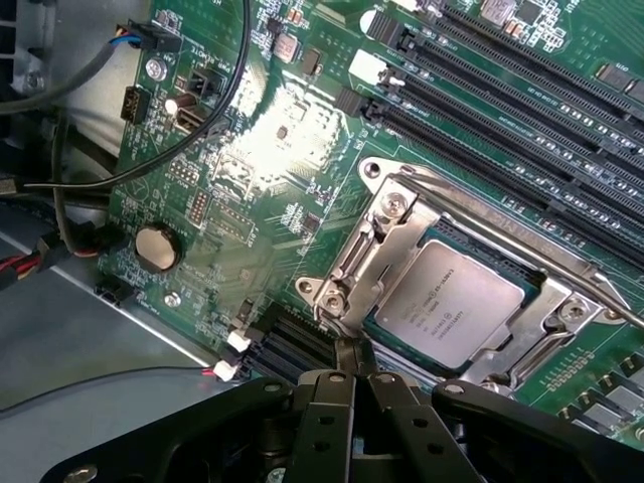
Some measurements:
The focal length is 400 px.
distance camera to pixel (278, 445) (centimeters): 10.2
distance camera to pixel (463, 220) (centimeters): 13.1
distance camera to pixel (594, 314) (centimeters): 13.1
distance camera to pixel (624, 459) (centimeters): 7.4
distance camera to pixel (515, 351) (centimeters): 14.2
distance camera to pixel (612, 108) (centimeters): 10.9
